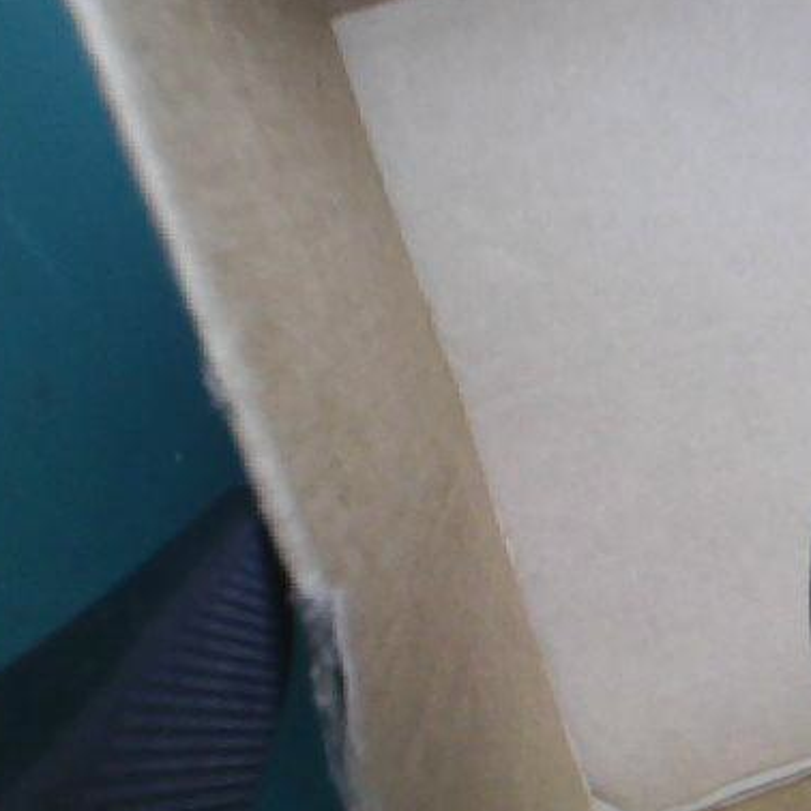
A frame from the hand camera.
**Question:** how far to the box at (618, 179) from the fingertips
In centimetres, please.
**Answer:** 11.3 cm

